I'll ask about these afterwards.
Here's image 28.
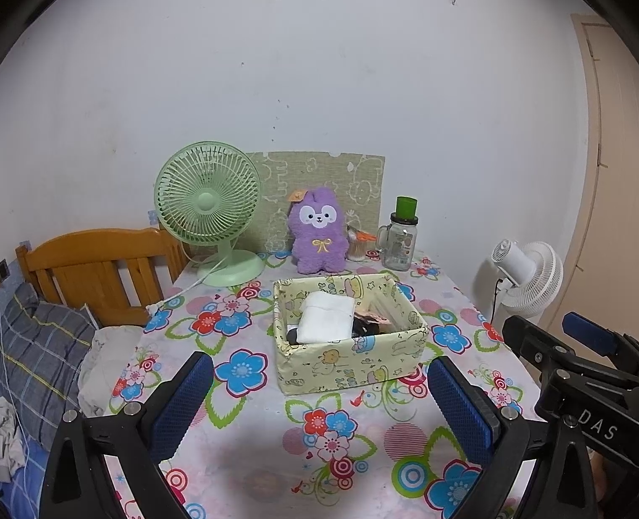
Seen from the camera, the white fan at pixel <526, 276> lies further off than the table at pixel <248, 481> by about 45.2cm.
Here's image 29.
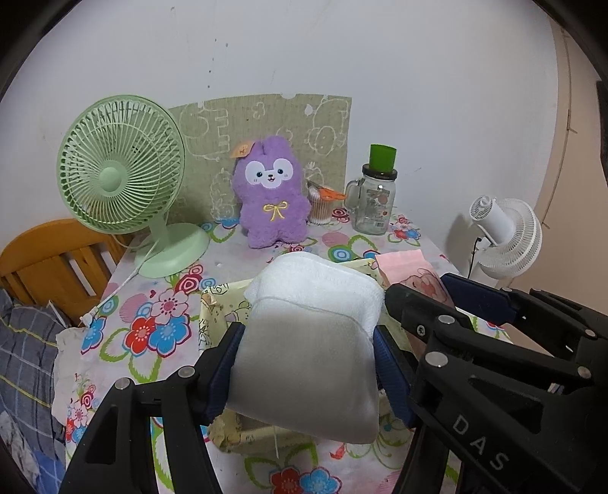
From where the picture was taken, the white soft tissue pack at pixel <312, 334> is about 9.7cm away.
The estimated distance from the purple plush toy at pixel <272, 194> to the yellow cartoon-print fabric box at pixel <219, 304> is 24.4cm.
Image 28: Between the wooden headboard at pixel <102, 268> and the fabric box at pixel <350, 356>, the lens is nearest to the fabric box.
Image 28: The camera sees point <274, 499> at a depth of 18.0cm.
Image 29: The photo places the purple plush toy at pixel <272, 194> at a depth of 40.3cm.
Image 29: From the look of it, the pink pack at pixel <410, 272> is 13.4cm from the camera.
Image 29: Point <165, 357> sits 25.4cm from the camera.
